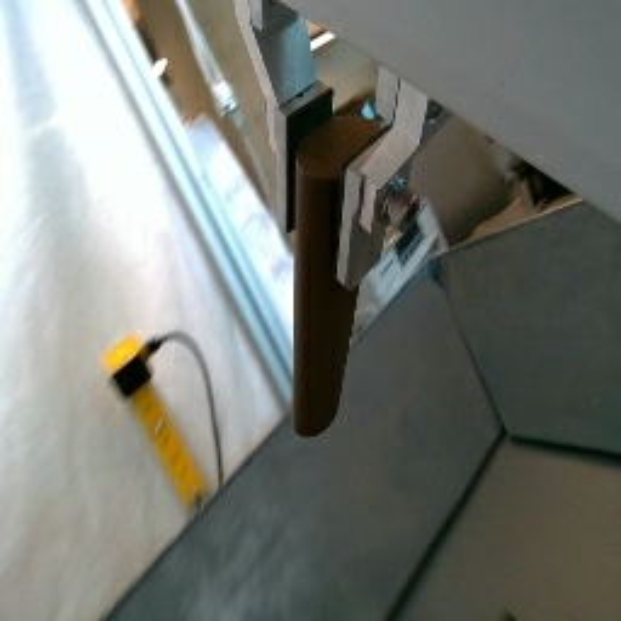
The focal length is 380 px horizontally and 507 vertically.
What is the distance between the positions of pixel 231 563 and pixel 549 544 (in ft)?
1.026

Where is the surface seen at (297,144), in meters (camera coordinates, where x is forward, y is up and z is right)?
(0.125, 0.042, -0.002)

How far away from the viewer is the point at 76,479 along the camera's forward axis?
46.5 centimetres

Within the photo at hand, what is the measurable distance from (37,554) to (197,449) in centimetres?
19.9

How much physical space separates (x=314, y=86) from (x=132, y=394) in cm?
42.4

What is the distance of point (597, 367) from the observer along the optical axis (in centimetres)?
38.3

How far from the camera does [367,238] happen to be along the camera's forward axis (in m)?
0.118

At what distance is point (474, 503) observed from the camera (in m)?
0.424

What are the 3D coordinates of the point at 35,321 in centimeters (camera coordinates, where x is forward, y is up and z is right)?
(45.5, -0.7, -32.4)

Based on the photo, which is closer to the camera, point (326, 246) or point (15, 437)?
point (326, 246)

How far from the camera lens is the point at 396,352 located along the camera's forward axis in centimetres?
54.1

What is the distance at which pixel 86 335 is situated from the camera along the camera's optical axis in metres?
0.485

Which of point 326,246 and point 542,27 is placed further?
point 326,246

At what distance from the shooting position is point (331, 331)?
0.161 m

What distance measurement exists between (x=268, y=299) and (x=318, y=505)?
0.771ft

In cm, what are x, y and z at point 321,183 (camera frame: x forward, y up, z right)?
(11.6, 3.0, 0.6)

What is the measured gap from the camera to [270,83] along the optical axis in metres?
0.115

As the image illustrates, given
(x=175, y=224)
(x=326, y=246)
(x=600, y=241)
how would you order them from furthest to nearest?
(x=175, y=224) → (x=600, y=241) → (x=326, y=246)

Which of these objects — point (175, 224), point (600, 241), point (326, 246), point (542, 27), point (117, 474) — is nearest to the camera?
point (542, 27)

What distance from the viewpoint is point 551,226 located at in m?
0.456

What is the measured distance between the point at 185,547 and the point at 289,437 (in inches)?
5.97

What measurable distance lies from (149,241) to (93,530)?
0.290 metres

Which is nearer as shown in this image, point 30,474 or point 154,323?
point 30,474
